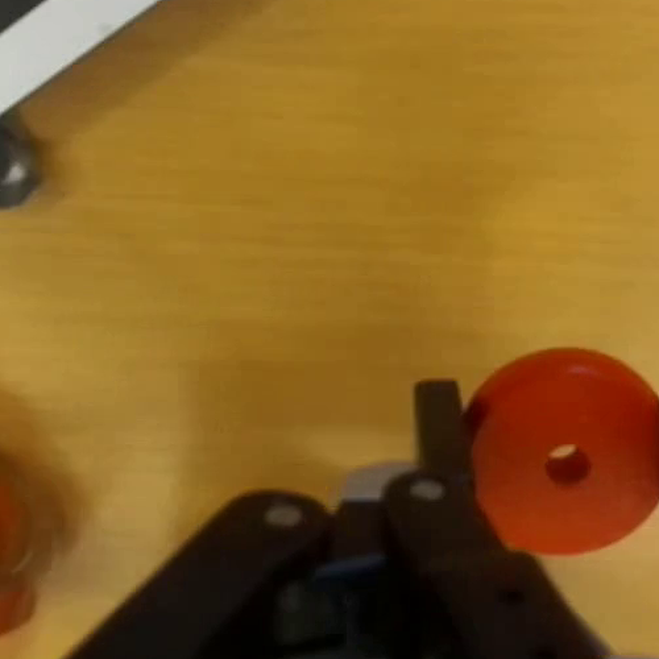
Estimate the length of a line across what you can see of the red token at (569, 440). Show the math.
Actual size ≈ 3.6 cm
Opposite edges: (560, 348), (582, 552)
Size in pixels = √((582 − 560)² + (552 − 348)²) = 205 px
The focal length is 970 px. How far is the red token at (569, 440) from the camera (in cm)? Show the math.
Distance from the camera = focal length × actual size ÷ size in pixels = 970 × 3.6 ÷ 205 = 17.0 cm
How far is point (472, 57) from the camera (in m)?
0.198
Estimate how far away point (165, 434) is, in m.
0.237
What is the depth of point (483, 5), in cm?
19.3
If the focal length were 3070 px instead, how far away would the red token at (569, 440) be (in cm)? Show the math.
Distance from the camera = focal length × actual size ÷ size in pixels = 3070 × 3.6 ÷ 205 = 53.9 cm
